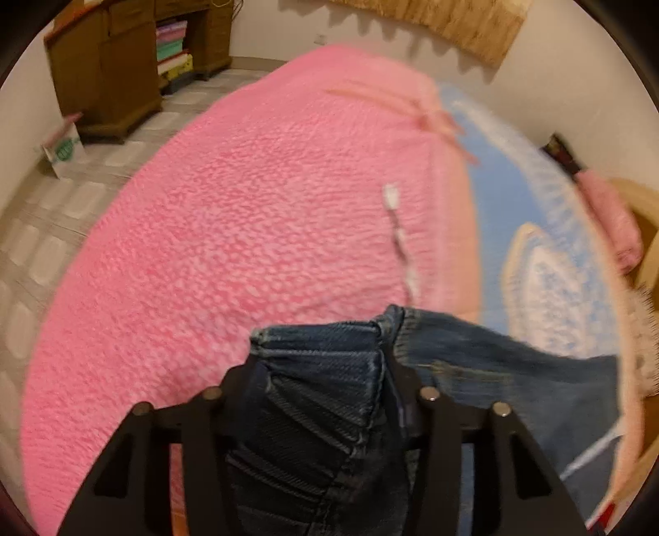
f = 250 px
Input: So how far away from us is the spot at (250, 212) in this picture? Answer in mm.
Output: 175mm
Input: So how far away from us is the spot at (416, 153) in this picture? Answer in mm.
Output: 266mm
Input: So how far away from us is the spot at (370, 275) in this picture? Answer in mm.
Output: 174mm
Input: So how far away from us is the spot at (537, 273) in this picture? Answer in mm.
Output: 282mm
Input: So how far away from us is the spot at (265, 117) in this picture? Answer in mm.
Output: 244mm
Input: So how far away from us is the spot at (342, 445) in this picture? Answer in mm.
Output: 104mm
